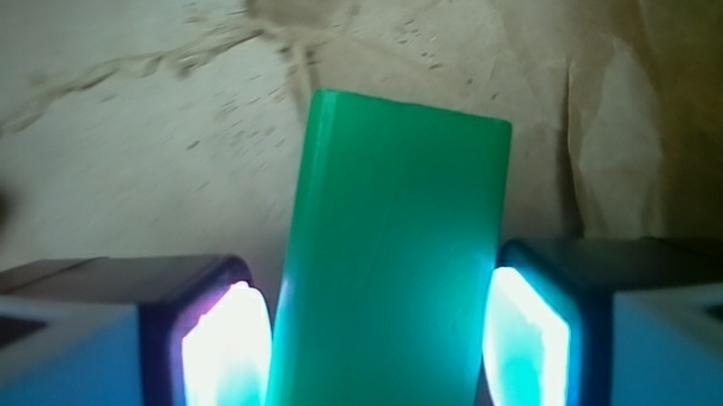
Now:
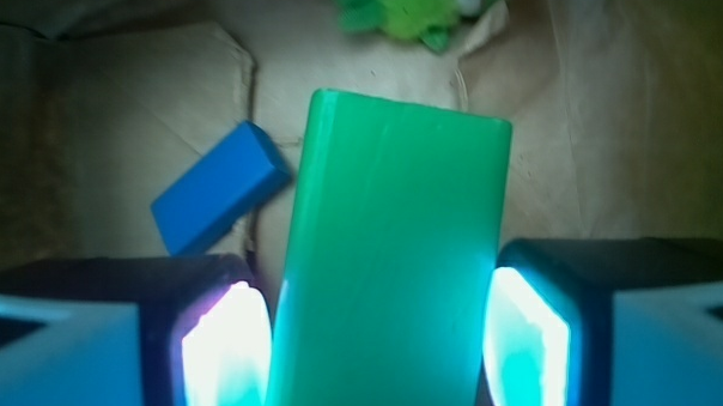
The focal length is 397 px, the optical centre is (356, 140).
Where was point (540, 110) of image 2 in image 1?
out of view
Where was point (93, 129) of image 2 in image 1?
out of view
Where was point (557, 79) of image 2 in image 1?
out of view
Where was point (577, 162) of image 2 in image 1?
[534, 22]
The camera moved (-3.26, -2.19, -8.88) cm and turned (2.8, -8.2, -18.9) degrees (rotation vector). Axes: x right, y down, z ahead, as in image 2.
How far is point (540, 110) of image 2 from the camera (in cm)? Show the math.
In image 1: out of view, so can't triangulate
Depth ≈ 22.2 cm
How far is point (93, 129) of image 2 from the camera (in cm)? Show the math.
In image 1: out of view, so can't triangulate
Depth ≈ 22.2 cm
